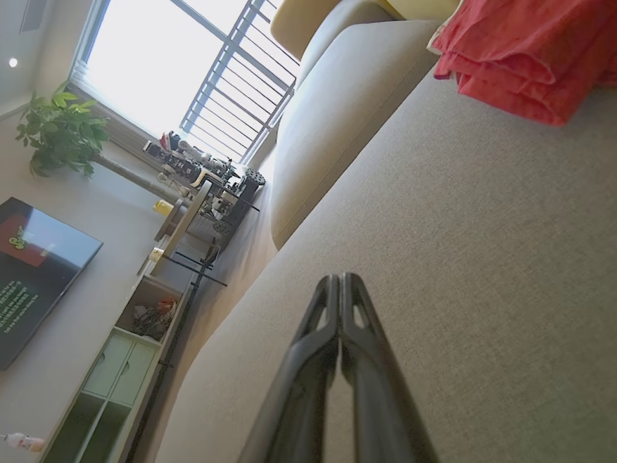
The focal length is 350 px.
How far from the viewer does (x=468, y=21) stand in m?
0.230

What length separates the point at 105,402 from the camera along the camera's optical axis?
78.63 inches

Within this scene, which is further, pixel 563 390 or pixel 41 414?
pixel 41 414

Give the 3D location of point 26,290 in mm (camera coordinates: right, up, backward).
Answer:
(-1920, -402, -2438)

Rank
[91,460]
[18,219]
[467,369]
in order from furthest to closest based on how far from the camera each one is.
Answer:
[18,219] → [91,460] → [467,369]

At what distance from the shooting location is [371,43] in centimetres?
87.7

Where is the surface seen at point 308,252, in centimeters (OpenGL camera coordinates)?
(0.0, -2.5, -40.7)

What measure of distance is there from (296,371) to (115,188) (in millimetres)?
4090

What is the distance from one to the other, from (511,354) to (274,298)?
0.305m

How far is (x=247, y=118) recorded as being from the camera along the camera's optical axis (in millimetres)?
4256

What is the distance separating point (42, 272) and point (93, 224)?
2.322ft

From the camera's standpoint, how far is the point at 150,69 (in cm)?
403.0

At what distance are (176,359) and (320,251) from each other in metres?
2.548

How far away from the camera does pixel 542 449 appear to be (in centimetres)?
12.8

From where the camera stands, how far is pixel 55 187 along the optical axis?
10.629ft

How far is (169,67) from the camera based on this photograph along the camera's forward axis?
4.022 m

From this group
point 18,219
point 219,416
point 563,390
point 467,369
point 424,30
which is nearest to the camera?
point 563,390

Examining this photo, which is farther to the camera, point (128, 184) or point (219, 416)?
point (128, 184)

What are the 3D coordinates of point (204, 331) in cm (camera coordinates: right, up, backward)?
(-69.6, -67.5, -234.5)

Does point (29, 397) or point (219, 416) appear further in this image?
point (29, 397)

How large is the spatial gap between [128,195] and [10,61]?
1.468 m

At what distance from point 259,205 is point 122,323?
1.362 m

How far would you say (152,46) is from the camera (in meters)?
3.910
